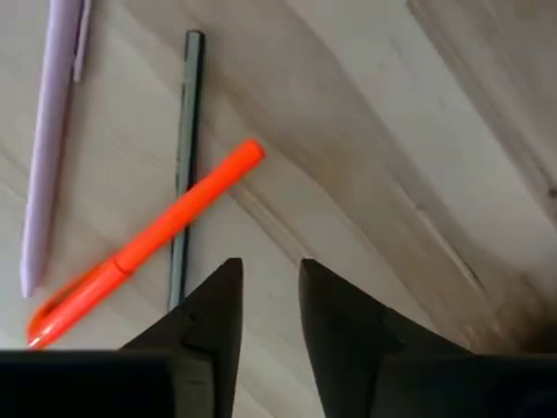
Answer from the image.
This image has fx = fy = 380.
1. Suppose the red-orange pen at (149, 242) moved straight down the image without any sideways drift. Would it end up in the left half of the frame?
yes
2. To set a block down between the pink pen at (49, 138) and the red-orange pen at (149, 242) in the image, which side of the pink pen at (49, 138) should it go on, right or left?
right
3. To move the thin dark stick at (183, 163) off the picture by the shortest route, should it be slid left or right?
left
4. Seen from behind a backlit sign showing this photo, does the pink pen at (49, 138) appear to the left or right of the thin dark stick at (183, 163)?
right
